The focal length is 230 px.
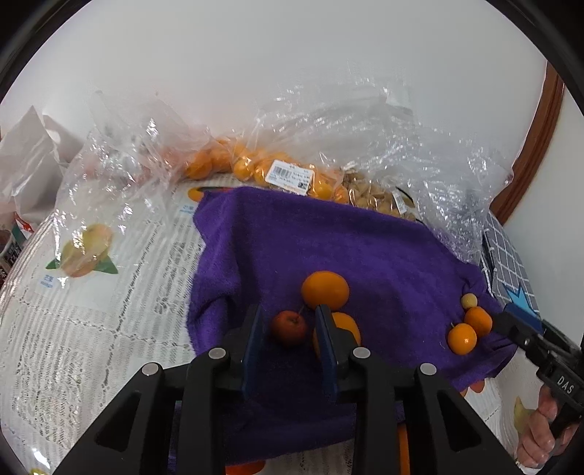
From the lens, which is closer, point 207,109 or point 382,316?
point 382,316

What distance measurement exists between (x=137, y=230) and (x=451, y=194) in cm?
42.2

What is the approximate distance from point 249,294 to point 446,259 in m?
0.281

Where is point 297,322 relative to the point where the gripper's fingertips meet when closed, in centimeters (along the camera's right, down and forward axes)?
(0.5, 1.0, 0.9)

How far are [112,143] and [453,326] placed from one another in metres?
0.432

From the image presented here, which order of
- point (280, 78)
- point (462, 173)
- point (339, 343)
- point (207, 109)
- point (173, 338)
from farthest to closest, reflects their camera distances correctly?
1. point (207, 109)
2. point (280, 78)
3. point (462, 173)
4. point (173, 338)
5. point (339, 343)

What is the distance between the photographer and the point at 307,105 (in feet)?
0.953

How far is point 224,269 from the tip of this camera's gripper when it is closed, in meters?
0.048

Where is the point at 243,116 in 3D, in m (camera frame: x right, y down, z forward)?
(-0.073, -0.216, 0.302)

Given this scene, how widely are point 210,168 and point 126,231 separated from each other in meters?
0.149

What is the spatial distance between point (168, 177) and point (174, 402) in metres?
0.225

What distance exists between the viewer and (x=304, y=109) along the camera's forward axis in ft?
0.960

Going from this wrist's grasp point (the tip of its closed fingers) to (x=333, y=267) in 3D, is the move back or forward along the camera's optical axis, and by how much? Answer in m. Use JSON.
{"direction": "forward", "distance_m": 0.082}

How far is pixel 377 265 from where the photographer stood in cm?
23.2

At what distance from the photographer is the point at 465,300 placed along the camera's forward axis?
0.701ft

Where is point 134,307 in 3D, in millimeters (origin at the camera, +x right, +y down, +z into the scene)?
(-112, 39, 131)

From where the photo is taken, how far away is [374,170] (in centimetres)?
31.0

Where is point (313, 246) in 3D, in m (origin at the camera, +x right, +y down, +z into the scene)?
(0.024, -0.007, 0.226)

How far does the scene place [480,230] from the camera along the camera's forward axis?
0.264 m

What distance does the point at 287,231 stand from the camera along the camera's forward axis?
22.5cm

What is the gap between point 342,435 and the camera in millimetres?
88

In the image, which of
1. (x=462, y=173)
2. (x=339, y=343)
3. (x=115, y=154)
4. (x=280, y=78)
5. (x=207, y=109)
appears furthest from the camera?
(x=207, y=109)

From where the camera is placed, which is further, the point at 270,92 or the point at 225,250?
the point at 270,92

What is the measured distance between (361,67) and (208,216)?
0.334 meters

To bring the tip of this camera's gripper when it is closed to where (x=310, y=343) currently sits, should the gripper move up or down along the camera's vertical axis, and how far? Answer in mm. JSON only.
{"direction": "down", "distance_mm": 28}

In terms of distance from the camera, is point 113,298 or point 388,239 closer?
point 113,298

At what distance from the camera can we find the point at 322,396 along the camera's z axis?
122mm
